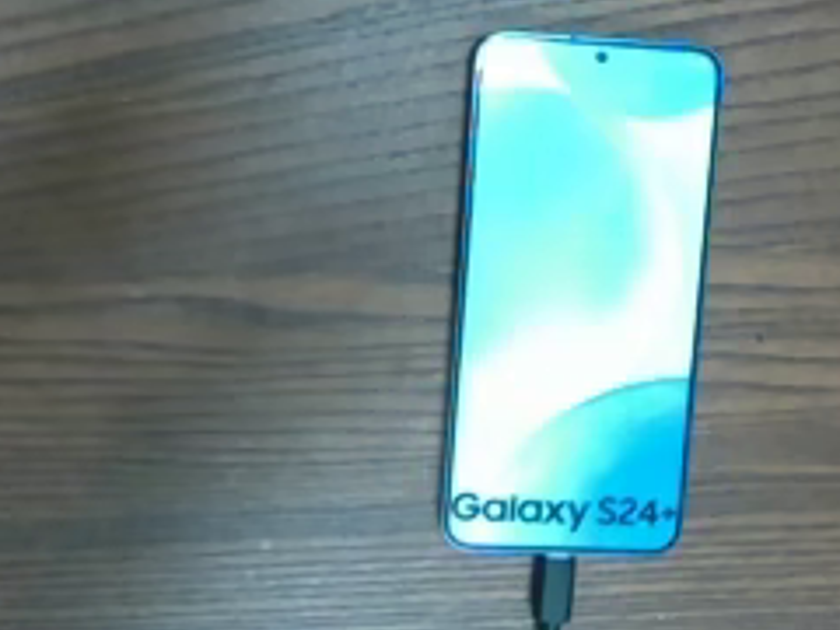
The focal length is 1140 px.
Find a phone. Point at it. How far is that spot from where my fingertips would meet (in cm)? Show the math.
Where the fingertips would meet: at (337, 576), depth ≈ 9.5 cm
Phone: at (593, 152), depth ≈ 34.0 cm
Ahead = object depth - fingertip depth = 34.0 - 9.5 = 24.5 cm
Right of the fingertips ≈ 7.4 cm
Down from the fingertips ≈ -4.0 cm
Distance = √(ahead² + right² + down²) = √(24.5² + 7.4² + (-4.0)²) = 25.9 cm
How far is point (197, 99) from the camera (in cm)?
33.8
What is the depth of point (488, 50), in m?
0.34
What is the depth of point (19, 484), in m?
0.34
